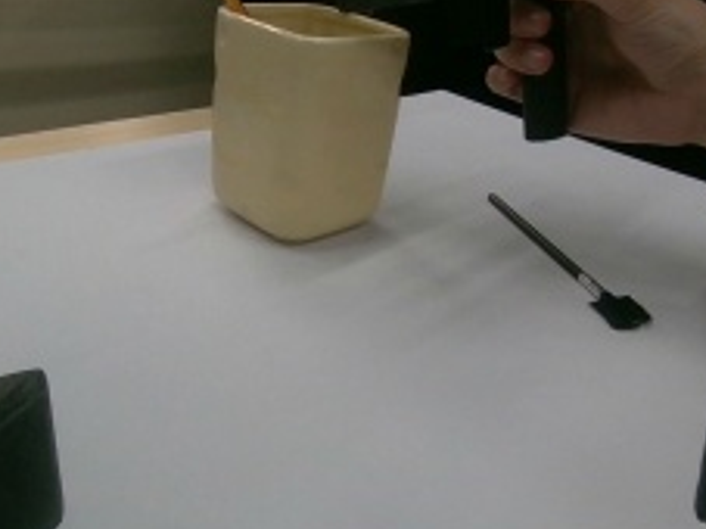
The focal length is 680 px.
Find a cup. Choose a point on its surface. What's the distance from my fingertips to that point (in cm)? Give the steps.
Where the fingertips would meet: at (373, 387), depth ≈ 11.2 cm
Cup: at (309, 60), depth ≈ 31.6 cm
Forward = object depth − fingertip depth = 31.6 − 11.2 = 20.4 cm
Right of the fingertips ≈ -1.0 cm
Down from the fingertips ≈ -14.2 cm
Straight-line distance = √(forward² + right² + down²) = √(20.4² + (-1.0)² + (-14.2)²) = 24.9 cm
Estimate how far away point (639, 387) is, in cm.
30.7
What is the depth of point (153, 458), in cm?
23.7
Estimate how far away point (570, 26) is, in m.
0.349
